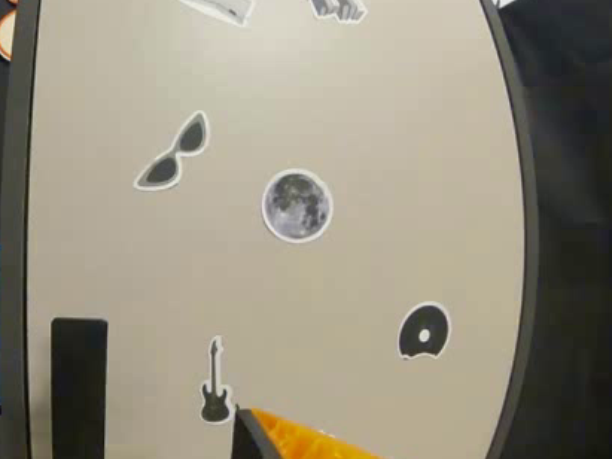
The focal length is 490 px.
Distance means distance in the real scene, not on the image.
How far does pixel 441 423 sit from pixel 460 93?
267mm

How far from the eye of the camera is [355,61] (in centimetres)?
31.5

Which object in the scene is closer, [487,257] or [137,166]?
[137,166]

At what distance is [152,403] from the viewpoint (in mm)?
256

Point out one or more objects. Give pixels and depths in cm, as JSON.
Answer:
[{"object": "cabinet", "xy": [273, 283], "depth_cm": 28.4}, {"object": "guitar", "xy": [213, 391], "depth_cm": 26.9}, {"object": "disc", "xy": [423, 331], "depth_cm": 31.8}, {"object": "moon", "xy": [297, 206], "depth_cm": 29.2}]

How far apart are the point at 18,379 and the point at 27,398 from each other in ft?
0.052

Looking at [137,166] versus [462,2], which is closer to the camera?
[137,166]

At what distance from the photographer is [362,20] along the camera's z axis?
32.1cm

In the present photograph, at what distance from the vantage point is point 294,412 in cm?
28.6

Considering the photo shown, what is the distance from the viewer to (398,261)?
314 mm

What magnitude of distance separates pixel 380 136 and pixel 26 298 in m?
0.246

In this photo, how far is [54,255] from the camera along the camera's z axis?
0.241 meters

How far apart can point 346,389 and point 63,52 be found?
29.6 cm

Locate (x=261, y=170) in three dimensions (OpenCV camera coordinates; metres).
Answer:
(-0.026, -0.039, 0.286)

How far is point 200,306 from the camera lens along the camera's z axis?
0.882ft

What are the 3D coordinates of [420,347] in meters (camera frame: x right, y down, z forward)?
(0.082, 0.088, 0.317)

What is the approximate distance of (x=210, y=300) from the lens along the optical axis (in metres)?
0.271
